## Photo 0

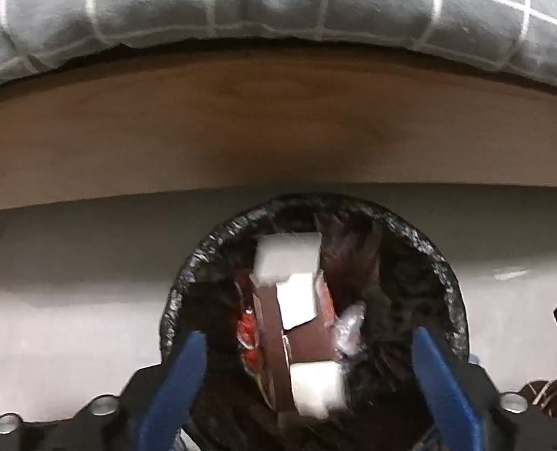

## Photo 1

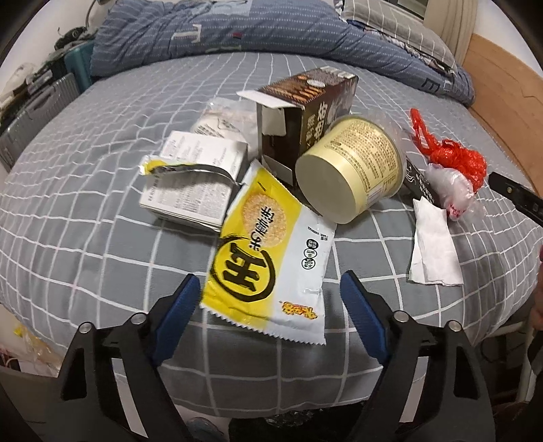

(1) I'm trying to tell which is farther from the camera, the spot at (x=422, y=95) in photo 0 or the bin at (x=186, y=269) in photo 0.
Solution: the bin at (x=186, y=269) in photo 0
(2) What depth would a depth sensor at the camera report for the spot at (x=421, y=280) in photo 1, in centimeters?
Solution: 14.0cm
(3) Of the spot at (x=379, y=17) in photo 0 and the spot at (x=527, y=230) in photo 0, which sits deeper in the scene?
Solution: the spot at (x=527, y=230) in photo 0
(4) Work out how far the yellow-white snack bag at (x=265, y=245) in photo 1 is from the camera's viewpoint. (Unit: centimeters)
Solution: 13.7cm
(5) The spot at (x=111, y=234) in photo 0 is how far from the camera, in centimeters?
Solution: 57.8cm
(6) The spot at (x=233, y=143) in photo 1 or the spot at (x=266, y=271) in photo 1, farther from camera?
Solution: the spot at (x=233, y=143) in photo 1
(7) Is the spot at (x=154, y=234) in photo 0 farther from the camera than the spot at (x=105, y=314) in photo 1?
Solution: yes
